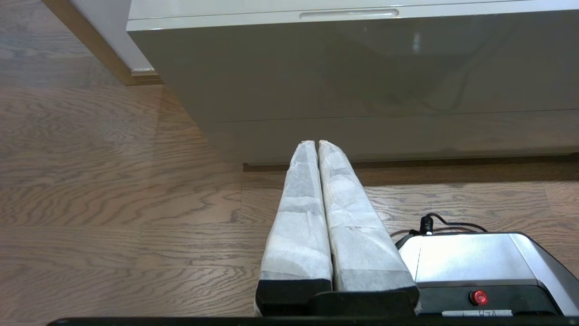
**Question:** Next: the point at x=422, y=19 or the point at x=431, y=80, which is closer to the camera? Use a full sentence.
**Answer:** Comparing how far the point at x=422, y=19 and the point at x=431, y=80 are from the camera, the nearer is the point at x=422, y=19.

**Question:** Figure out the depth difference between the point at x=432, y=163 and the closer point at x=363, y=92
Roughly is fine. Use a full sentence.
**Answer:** Behind the point at x=363, y=92, at a greater camera distance, sits the point at x=432, y=163, by 41 centimeters.

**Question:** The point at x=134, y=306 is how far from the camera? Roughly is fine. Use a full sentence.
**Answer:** The point at x=134, y=306 lies at roughly 84 centimeters from the camera.

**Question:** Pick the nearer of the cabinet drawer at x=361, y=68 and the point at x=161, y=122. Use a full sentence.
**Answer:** Between the point at x=161, y=122 and the cabinet drawer at x=361, y=68, the nearer to the camera turns out to be the cabinet drawer at x=361, y=68.

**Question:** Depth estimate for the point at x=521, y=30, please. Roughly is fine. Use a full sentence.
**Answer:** By my estimate, the point at x=521, y=30 is 38 centimeters from the camera.

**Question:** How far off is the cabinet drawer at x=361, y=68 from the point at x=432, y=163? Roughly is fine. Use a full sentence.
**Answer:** Measured point to point, the point at x=432, y=163 and the cabinet drawer at x=361, y=68 are 60 centimeters apart.

